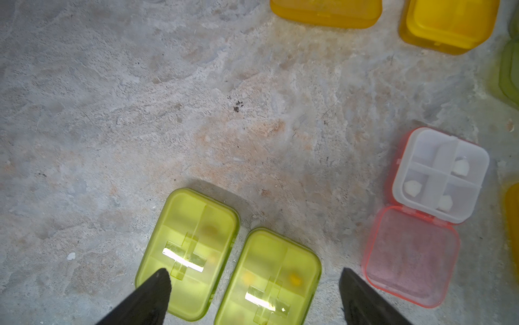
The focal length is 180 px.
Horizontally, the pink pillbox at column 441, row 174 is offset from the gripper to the right.
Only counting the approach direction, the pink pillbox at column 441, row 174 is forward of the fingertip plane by 80 mm.
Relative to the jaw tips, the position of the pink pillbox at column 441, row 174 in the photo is higher.
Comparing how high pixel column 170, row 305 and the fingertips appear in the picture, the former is lower.
